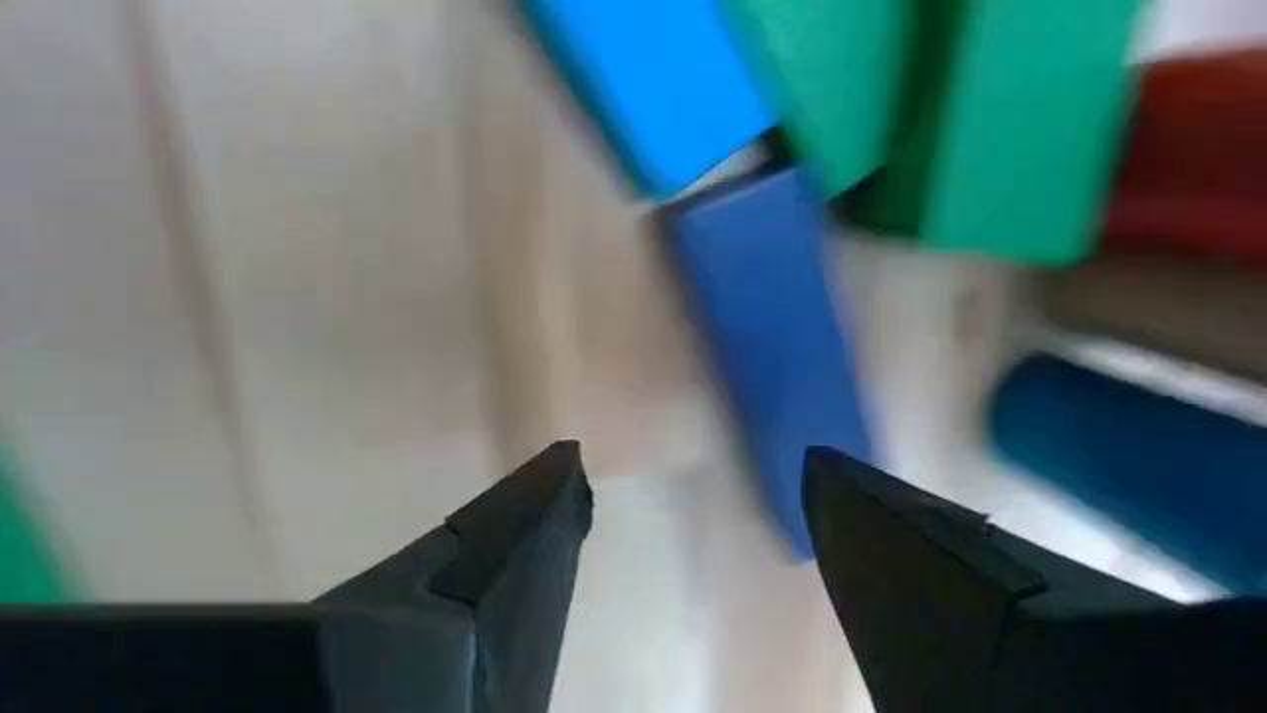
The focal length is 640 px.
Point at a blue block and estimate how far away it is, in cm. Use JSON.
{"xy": [749, 230], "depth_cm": 10.7}
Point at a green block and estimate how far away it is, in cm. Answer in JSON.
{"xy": [986, 187], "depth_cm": 9.8}
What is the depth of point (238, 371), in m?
0.112
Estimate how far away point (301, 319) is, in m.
0.111
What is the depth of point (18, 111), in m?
0.095
